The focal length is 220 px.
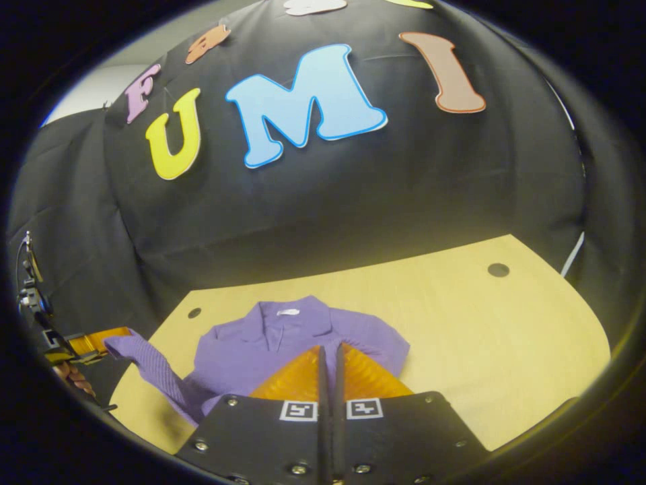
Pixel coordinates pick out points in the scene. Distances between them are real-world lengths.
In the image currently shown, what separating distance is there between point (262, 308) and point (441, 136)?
0.61m

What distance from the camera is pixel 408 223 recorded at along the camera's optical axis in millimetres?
494

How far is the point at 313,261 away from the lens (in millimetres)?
589

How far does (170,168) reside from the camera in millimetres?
517

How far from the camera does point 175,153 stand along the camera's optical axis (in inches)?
19.41

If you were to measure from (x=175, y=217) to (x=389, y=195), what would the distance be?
2.163 ft

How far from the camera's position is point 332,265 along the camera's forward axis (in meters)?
0.59

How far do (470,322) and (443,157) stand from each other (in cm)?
39.1

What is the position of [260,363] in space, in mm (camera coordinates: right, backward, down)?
(-118, -329, 251)

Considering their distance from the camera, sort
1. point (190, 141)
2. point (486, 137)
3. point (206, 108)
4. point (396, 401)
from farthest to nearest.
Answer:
point (190, 141) → point (206, 108) → point (486, 137) → point (396, 401)

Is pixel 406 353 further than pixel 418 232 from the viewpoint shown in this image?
No

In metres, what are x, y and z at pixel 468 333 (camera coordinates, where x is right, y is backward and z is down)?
(0.246, -0.276, 0.175)

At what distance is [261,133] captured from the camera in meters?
0.44

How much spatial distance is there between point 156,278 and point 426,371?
107.9cm

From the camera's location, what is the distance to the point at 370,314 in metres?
0.41

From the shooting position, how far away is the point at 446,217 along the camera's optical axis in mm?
470

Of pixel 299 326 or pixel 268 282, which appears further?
pixel 268 282
